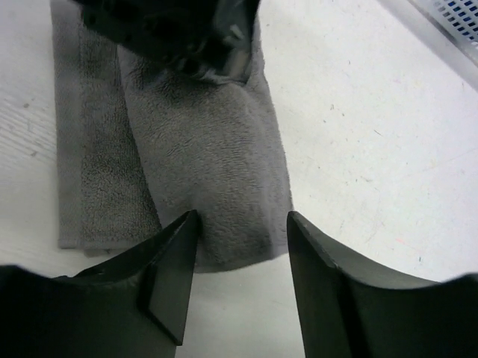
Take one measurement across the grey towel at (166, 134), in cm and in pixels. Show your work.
True span ~ 14.1 cm
Edges: (58, 138), (278, 130)
Apparent span = sqrt((278 - 58)**2 + (138 - 130)**2) = 220 px
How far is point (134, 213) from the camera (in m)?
0.189
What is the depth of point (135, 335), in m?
0.069
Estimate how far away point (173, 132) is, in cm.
15.3
